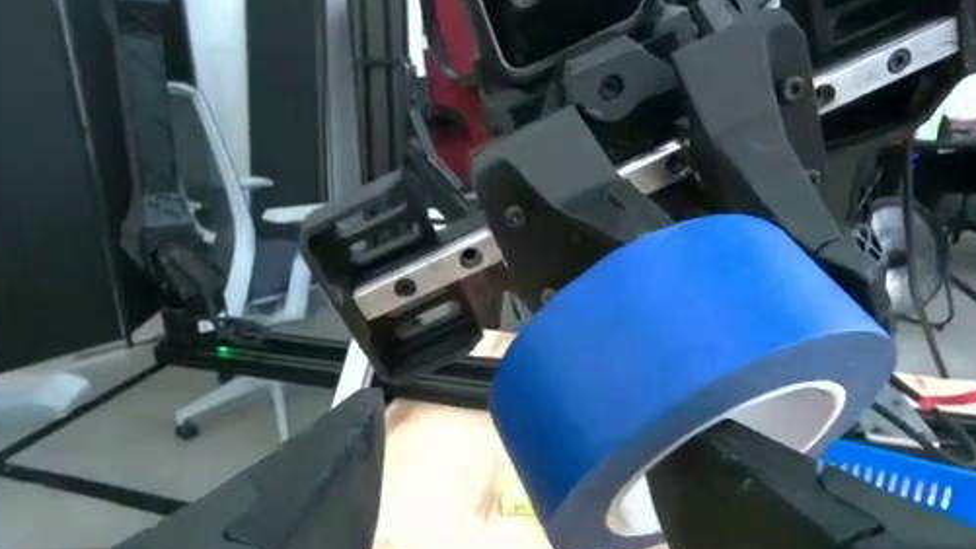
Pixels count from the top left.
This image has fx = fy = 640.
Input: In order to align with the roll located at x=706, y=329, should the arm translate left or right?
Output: right
